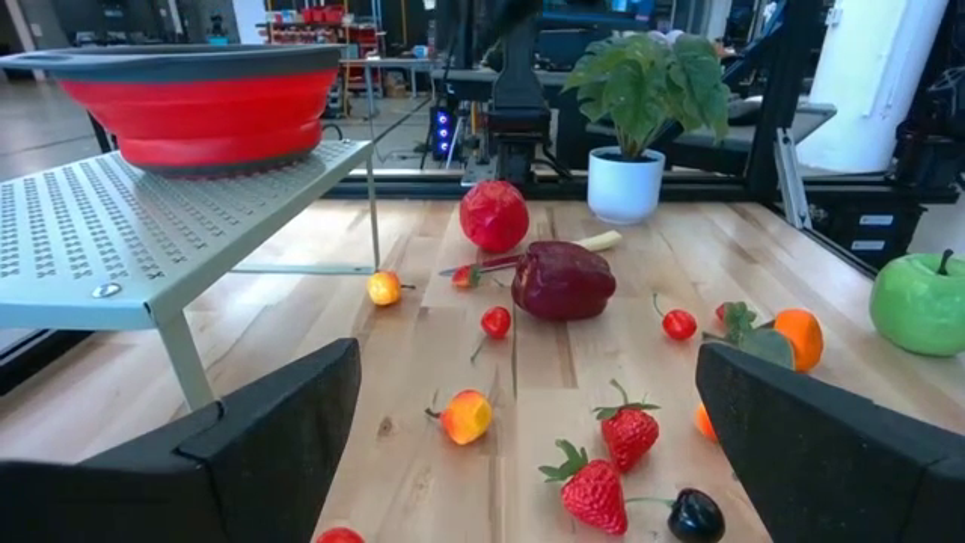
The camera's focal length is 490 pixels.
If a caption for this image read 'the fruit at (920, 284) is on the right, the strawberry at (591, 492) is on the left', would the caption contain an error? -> no
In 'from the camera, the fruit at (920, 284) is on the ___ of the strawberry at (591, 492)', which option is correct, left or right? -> right
